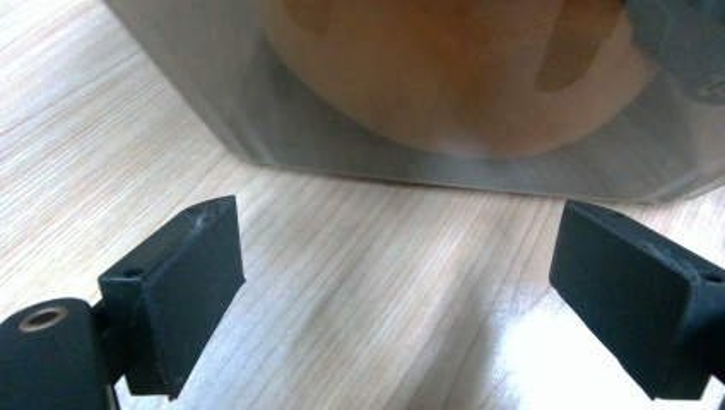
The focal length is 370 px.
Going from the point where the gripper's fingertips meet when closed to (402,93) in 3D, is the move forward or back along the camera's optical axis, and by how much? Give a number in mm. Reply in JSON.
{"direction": "back", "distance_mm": 30}

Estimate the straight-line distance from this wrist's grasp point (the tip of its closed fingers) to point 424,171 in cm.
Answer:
2.9

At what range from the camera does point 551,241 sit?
0.14m

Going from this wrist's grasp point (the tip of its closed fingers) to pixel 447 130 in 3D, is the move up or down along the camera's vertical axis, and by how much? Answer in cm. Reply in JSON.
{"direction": "up", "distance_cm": 2.6}

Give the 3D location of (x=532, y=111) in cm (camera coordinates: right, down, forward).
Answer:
(3.8, -2.1, 8.3)

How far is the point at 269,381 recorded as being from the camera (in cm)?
11.8

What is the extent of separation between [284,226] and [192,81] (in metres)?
0.06

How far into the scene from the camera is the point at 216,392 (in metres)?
0.12

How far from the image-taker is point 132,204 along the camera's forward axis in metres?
0.15

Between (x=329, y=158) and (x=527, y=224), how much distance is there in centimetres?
7.8

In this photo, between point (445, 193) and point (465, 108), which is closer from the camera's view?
point (465, 108)

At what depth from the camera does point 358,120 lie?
0.10 meters

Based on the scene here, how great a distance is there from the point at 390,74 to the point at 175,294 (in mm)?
61

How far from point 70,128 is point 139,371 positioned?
0.15 meters

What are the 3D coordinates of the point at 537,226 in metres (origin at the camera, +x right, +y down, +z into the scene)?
(0.065, 0.008, 0.138)

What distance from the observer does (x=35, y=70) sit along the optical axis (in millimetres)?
186

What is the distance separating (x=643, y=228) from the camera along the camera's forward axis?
0.08 metres

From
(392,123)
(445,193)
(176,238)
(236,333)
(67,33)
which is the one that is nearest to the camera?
(176,238)

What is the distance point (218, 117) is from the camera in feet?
0.40

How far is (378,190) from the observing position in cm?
14.8

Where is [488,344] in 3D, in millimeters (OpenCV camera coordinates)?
(41, 45, 121)

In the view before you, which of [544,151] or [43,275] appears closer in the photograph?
[544,151]

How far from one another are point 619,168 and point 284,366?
11.5 centimetres

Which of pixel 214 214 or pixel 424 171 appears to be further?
pixel 424 171

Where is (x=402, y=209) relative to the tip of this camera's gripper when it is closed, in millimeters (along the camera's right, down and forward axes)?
(6, -6, 30)

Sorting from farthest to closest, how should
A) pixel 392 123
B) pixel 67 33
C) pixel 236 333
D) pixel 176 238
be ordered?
pixel 67 33
pixel 236 333
pixel 392 123
pixel 176 238

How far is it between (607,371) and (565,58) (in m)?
0.10
